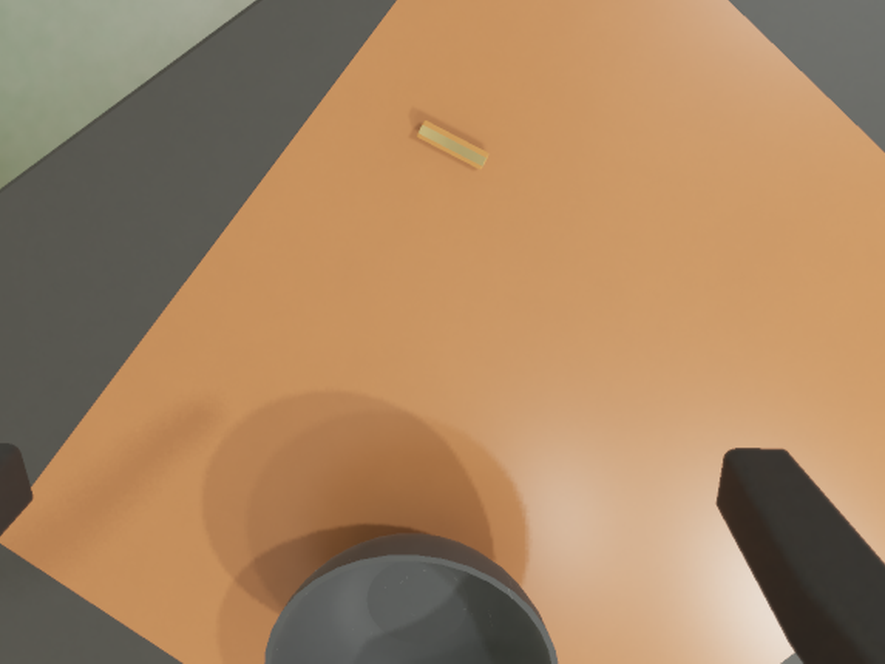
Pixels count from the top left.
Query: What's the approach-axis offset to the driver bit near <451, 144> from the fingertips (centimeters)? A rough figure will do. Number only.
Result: 21
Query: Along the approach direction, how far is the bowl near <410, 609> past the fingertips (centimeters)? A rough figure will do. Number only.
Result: 19
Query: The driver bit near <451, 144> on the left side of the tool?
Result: no
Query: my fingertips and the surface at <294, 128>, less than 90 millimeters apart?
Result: no
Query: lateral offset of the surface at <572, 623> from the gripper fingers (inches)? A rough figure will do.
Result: right by 3
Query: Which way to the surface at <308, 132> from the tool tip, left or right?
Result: left
